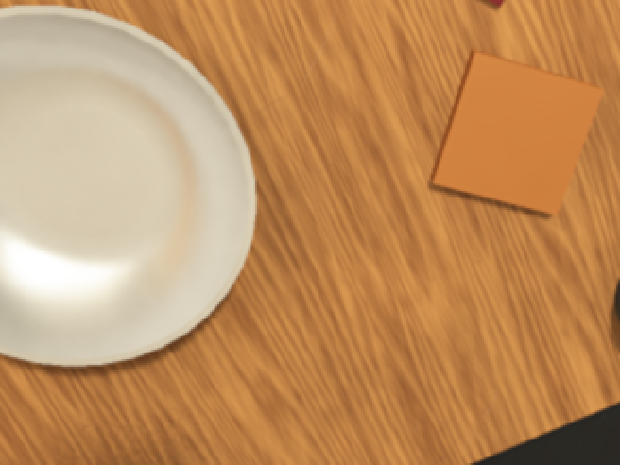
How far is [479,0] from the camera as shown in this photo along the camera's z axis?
13.40 inches

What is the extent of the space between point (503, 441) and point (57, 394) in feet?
0.72

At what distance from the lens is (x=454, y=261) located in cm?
38.4

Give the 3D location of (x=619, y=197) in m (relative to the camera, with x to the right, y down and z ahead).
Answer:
(0.145, -0.016, 0.373)

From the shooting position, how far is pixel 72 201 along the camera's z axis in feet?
1.20

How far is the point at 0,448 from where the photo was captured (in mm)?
416

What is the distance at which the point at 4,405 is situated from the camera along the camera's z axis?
0.41m

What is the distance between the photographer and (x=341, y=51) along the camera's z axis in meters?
0.35

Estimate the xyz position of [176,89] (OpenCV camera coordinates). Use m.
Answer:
(-0.053, -0.057, 0.336)

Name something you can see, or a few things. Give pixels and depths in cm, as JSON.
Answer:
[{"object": "bowl", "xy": [55, 186], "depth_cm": 36.4}]

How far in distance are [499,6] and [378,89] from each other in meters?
0.06

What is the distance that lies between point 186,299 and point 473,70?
6.16 inches

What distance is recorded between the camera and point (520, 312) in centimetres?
39.4

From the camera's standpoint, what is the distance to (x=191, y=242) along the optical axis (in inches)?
14.35
